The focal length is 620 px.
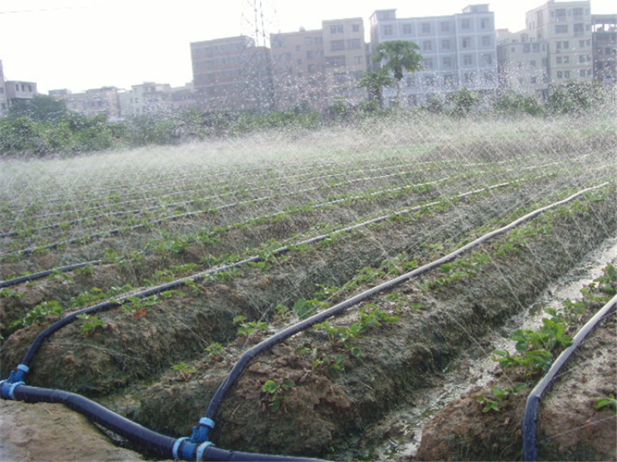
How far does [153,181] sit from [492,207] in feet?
34.1

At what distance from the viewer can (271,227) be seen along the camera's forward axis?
897 cm

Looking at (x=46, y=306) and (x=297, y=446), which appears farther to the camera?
(x=46, y=306)

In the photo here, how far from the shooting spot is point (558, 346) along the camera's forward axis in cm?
378

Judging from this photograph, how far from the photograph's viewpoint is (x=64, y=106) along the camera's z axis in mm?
33062

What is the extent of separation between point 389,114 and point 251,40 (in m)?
13.3

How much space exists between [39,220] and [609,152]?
1532 centimetres

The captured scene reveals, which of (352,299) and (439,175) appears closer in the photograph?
(352,299)

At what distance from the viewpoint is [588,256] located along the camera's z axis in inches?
299

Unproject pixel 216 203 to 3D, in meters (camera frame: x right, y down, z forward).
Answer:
(-1.76, -0.53, 11.84)

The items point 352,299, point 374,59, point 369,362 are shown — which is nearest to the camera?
point 369,362

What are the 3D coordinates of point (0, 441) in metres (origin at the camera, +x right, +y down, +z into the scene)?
(-1.91, 1.30, 3.83)

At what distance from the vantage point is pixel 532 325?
5383 millimetres

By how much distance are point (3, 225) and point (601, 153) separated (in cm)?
1579

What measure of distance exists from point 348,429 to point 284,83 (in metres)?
41.9

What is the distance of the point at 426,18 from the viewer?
42.4 meters

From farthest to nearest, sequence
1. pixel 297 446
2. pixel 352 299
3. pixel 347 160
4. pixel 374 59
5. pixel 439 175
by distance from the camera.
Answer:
pixel 374 59
pixel 347 160
pixel 439 175
pixel 352 299
pixel 297 446

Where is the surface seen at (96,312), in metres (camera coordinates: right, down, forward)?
(-1.80, 0.69, 5.25)

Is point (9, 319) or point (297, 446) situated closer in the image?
point (297, 446)

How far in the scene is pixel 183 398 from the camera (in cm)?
407

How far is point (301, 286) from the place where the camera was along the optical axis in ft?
21.0

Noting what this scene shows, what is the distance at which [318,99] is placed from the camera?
41.8m

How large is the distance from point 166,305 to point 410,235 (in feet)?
12.6
